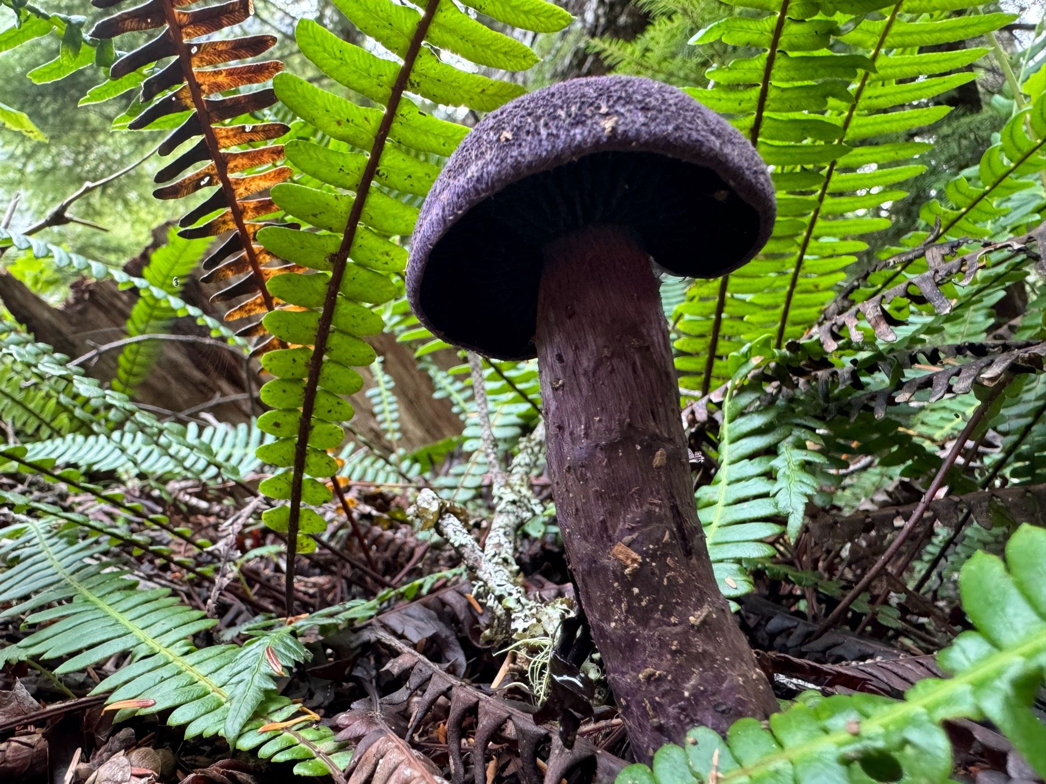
**Question:** If you measured the mushroom cap @ (576, 189) with a tape, what would you get along its longest side, in millimeters? No need to be exact.
**Answer:** 71

**Question:** What's the minimum gripper opening that fits around the purple mushroom @ (605, 353), in millimeters? No need to be exact.
**Answer:** 62

**Question:** Planning a pinch grasp: is the mushroom stem @ (635, 493) narrower than the 40 mm finger gap?
**Answer:** yep

**Question:** Which one is physically bigger: the purple mushroom @ (605, 353), or the mushroom gills @ (568, 208)?
**Answer:** purple mushroom

**Question:** How far do you reckon the mushroom cap @ (576, 189) is from the mushroom gills @ (568, 208), in millimeters? No need to be exact.
**Answer:** 4

**Question:** Could you estimate how far the mushroom stem @ (635, 493) is from the camera, in millimeters? No need to be exact.
**Answer:** 126

